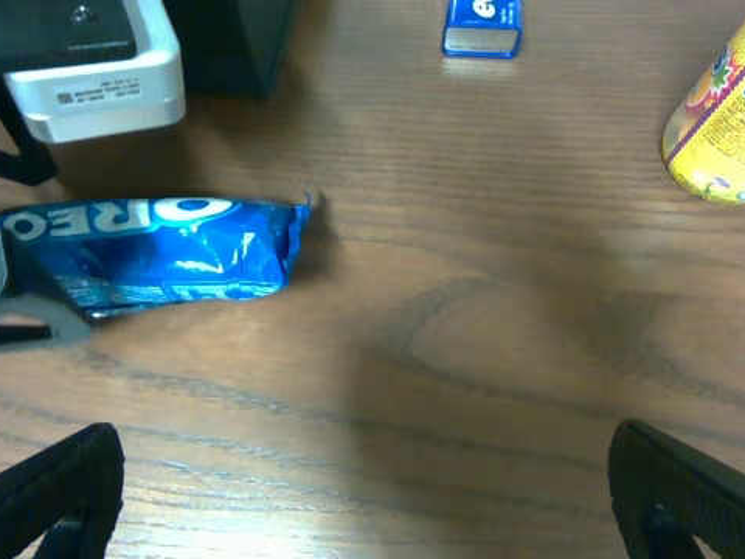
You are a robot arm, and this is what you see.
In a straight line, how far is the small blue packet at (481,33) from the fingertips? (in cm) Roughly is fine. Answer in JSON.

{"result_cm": 23}

